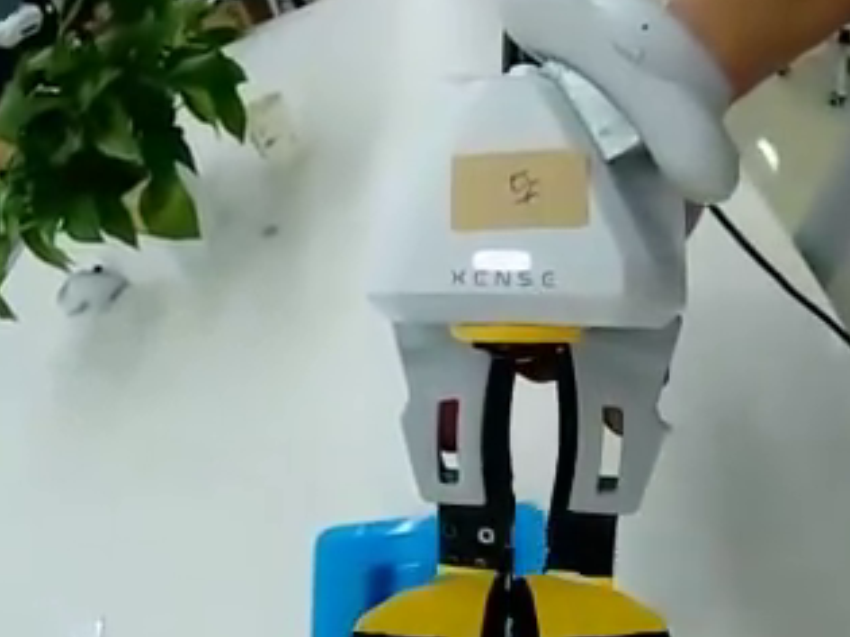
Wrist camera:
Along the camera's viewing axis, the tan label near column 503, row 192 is 10 cm out.
